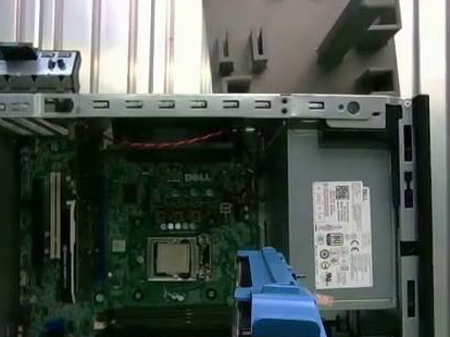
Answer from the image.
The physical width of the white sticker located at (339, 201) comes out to 42 mm.
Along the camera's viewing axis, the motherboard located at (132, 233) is 440 mm out.
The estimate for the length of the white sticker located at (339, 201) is 77 mm.
